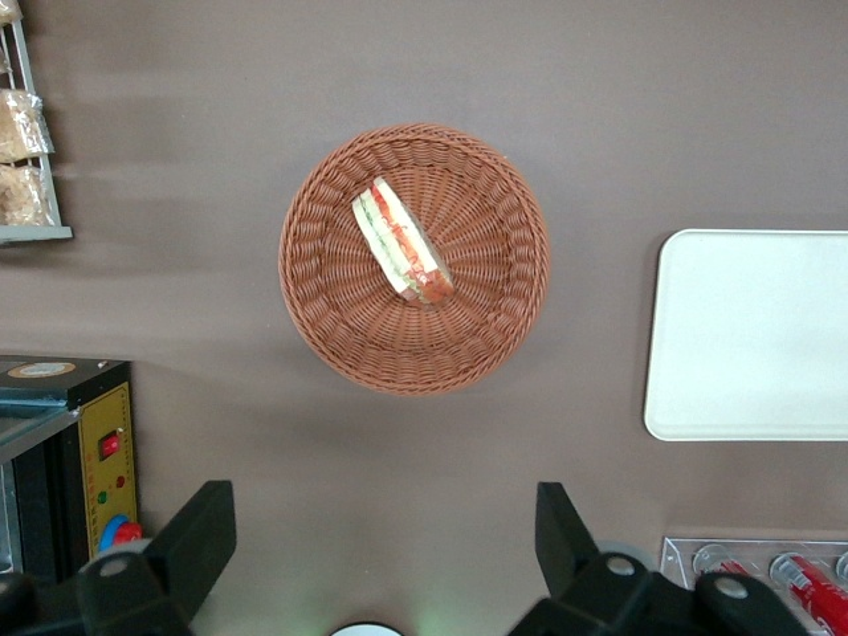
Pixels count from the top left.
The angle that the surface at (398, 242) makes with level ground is 44°.
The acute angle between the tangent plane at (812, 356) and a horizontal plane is 0°.
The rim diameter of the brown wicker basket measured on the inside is 10.8 inches.
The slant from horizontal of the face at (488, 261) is 1°.
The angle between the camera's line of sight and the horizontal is 80°.
